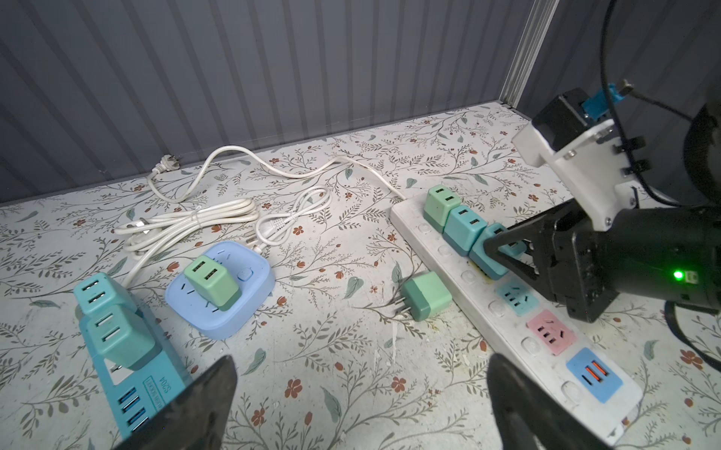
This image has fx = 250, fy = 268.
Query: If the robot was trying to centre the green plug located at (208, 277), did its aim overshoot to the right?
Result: yes
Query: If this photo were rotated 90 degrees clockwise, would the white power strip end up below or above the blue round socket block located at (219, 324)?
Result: below
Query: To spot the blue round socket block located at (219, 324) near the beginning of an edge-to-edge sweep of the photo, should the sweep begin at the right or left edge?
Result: left
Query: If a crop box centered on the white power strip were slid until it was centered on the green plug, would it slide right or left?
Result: left
